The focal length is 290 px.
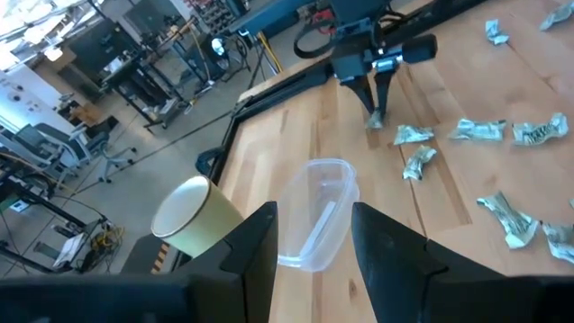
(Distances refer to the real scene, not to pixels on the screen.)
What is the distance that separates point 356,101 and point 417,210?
0.27 meters

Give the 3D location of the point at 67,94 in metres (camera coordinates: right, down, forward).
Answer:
(-3.325, -1.008, 4.397)

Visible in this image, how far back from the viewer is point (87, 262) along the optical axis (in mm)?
2537

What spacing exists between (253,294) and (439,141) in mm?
364

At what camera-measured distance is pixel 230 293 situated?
0.05 metres

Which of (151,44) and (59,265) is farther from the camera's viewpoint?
(151,44)

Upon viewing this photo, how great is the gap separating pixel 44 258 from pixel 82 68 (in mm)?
2945

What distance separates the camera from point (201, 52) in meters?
3.75

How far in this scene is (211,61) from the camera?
3891 mm

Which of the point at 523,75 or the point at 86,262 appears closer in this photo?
the point at 523,75

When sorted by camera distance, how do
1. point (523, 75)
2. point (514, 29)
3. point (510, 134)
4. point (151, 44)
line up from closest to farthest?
point (510, 134) → point (523, 75) → point (514, 29) → point (151, 44)

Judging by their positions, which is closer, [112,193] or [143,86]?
[112,193]

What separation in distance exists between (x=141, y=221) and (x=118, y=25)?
2.76 m

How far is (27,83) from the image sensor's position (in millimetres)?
4126

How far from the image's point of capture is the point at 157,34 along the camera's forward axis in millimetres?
3820

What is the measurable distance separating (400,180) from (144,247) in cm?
205.7

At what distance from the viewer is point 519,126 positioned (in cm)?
31.0

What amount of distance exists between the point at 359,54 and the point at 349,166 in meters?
0.14

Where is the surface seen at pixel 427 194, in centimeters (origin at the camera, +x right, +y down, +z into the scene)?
(15.7, 3.7, 32.3)

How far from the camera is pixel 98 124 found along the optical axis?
4203 mm

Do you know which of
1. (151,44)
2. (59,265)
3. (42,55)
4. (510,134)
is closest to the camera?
(510,134)

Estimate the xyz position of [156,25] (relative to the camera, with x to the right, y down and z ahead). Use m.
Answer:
(-1.694, -1.765, 3.780)

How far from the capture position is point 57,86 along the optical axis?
4.34m
